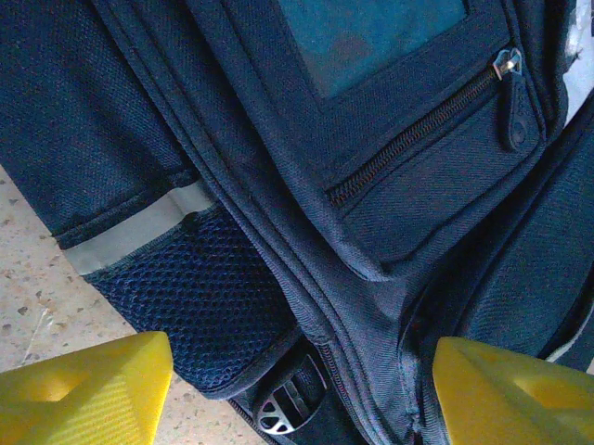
What is the distance between the camera and the black buckle located at column 279, row 412? Answer: Roughly 153 millimeters from the viewpoint.
I want to point straight at the grey strip located at column 140, row 233. In my camera view, up or down? Answer: The answer is up.
How far is the closed pocket zipper located at column 418, row 130 displaced sideways from the gripper fingers? Answer: About 41 millimeters to the right.
Tell me the sideways offset of the black buckle located at column 279, row 412 relative to the end effector. Answer: Estimate: 9 millimeters to the left.
The grey strip located at column 140, row 233 sideways from the fingers: how far? Answer: Just about 52 millimeters to the left.
Give the up/down error between the gripper's forward axis and the closed pocket zipper located at column 418, row 130, measured in the wrist camera view. Answer: It's 44 millimeters up.
what's the forward distance to the closed pocket zipper located at column 418, row 130 from the fingertips along the gripper's pointing direction Answer: Close to 62 millimeters.
